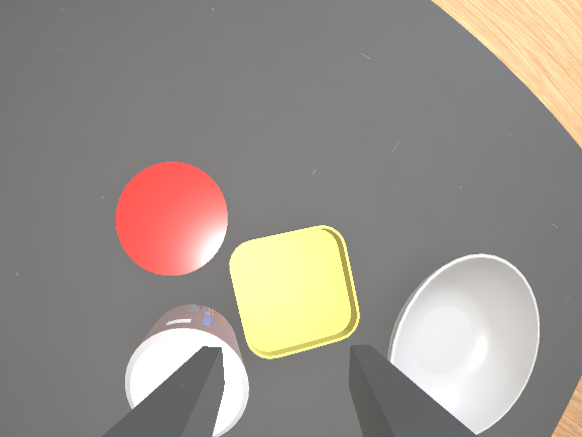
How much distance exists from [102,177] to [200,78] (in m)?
0.124

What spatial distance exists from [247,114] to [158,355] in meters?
0.220

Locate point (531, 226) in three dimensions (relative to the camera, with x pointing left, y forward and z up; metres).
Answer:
(-0.282, 0.391, -0.009)

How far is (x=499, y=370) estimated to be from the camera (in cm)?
33.6

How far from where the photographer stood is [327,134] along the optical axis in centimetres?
34.7

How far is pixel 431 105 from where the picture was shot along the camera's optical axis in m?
0.374

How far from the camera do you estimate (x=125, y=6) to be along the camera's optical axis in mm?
317

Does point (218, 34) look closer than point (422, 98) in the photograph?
Yes

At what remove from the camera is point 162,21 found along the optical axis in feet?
1.063

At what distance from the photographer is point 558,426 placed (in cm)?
112.7

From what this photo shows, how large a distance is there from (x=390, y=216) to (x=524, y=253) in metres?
0.182

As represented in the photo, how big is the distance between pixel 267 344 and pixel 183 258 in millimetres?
102

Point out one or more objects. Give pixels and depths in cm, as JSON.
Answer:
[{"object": "can", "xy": [181, 346], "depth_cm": 20.1}, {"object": "tray", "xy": [294, 291], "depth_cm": 32.5}, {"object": "coaster", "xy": [171, 218], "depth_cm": 30.8}, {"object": "bowl", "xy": [469, 338], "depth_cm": 35.7}]

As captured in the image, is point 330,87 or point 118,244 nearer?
point 118,244

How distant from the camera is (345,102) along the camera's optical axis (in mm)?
353

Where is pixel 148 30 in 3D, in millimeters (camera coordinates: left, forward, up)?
(135, 320, 180)

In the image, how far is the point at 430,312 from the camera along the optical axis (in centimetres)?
34.9
